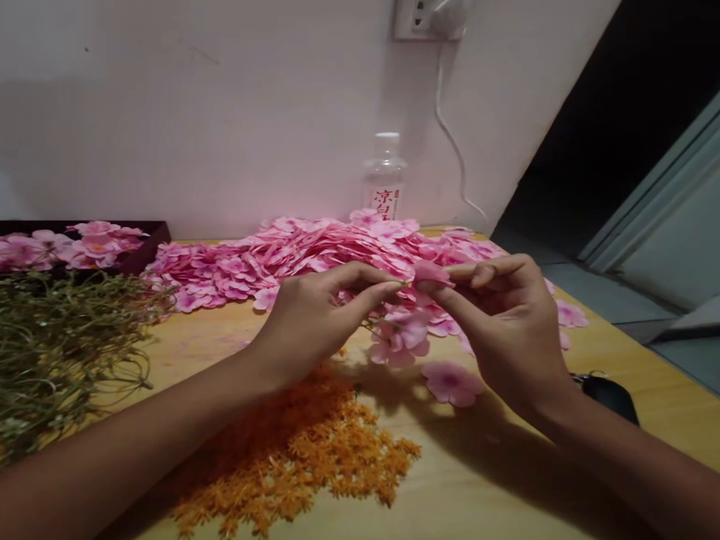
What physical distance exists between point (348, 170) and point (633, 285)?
5.178 ft

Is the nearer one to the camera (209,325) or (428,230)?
(209,325)

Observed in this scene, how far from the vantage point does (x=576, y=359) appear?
1.064 feet

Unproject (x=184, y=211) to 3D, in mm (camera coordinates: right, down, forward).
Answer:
(-297, -130, 450)

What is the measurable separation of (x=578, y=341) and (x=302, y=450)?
29.9 cm

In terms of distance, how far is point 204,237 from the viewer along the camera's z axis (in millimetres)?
485

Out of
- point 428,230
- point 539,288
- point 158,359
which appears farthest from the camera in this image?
point 428,230

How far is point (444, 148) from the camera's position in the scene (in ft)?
1.504

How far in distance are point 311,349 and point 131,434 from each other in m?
0.111

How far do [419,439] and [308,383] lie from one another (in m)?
0.100

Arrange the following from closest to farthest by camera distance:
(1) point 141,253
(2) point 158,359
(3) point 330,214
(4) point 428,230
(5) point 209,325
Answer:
(2) point 158,359 → (5) point 209,325 → (1) point 141,253 → (3) point 330,214 → (4) point 428,230

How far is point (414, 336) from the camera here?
0.739ft

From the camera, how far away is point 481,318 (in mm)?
194

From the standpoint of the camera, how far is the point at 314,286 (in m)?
0.190

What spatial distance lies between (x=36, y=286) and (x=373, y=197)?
0.433 meters

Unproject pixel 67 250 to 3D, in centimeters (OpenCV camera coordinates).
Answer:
(-41.6, -3.6, 36.4)

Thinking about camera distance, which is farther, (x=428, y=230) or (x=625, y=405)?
(x=428, y=230)

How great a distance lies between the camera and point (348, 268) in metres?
0.204

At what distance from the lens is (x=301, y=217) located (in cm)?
49.5

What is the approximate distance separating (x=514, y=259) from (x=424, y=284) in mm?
59

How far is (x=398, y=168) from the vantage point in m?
0.405

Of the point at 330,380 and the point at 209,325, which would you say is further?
the point at 209,325

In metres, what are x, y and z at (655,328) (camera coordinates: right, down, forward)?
(1.166, 0.297, 1.368)
